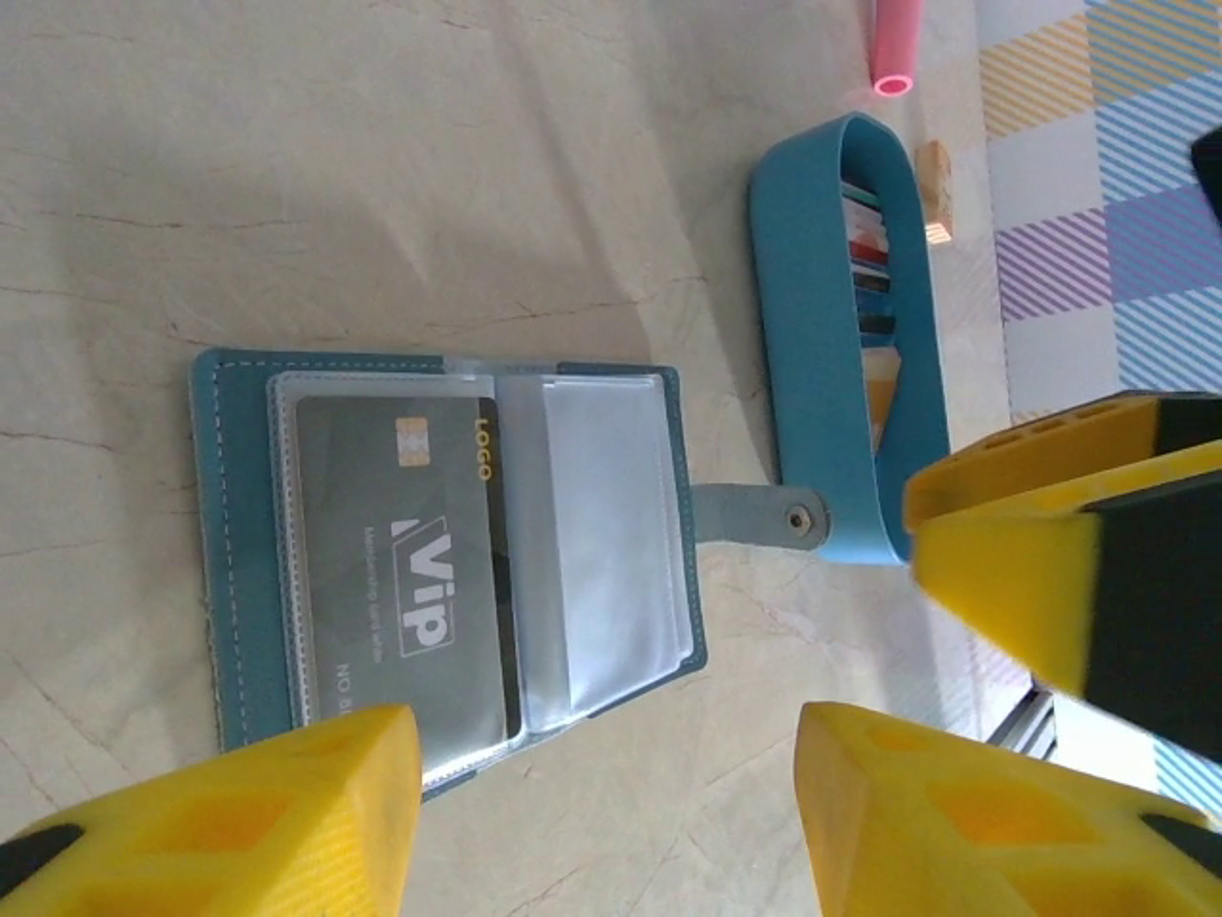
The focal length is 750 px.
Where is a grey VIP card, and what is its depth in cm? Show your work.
Pixel: (409, 625)
Edges: (391, 397), (416, 721)
Apparent span = sqrt((416 - 391)^2 + (721 - 397)^2) = 325 px
Real span: about 7.2 cm
Distance from the camera = focal length * real span / apparent span = 750 * 7.2 / 325 = 16.6 cm
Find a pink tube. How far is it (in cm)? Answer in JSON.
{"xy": [902, 29], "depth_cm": 43.3}
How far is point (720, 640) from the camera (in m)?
0.279
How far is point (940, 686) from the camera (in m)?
0.463
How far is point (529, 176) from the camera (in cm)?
21.9
